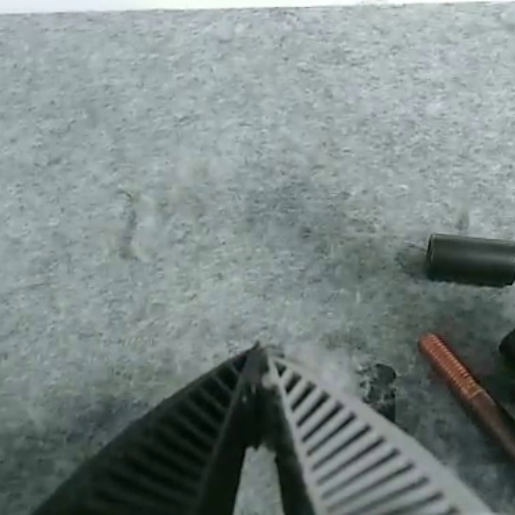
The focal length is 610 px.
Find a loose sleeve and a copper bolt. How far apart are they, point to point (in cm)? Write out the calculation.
Loose sleeve: at (472, 261), depth ≈ 23.9 cm
Copper bolt: at (498, 420), depth ≈ 19.9 cm
Gap across the image ≈ 5.2 cm
Depth gap = 23.9 − 19.9 = 4.0 cm
Total distance = √(gap across the image² + depth gap²) = √(5.2² + 4.0²) = 6.6 cm
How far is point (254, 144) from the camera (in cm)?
31.2
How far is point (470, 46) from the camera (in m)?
0.365
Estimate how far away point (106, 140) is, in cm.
31.9
